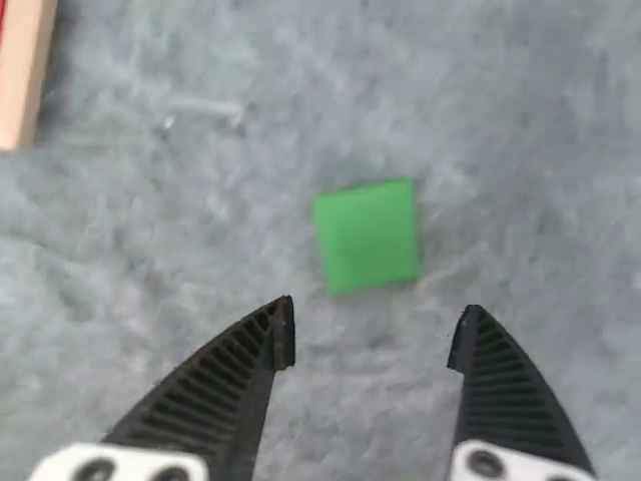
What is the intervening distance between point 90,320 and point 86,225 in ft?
0.11

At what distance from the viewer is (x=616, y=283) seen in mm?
199

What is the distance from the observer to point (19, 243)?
15.4 cm

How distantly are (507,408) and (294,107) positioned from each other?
0.12 metres

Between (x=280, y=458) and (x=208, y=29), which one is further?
(x=280, y=458)

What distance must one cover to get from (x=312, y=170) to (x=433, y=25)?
0.07 meters

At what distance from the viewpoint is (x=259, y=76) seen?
15.5 cm

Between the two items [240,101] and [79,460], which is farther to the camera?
[240,101]

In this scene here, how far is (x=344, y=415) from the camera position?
0.19 metres

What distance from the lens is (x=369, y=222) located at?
0.16m

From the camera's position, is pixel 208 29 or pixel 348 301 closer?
pixel 208 29

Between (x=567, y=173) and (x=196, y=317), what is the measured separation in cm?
15.6

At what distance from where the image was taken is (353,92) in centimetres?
16.1

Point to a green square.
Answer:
(368,235)

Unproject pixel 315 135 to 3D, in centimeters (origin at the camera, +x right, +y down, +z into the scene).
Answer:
(-0.6, -3.8, 16.2)

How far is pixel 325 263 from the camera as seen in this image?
165mm

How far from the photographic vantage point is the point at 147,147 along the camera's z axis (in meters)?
0.15

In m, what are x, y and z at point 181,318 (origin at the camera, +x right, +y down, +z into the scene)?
(-0.056, 0.029, 0.169)
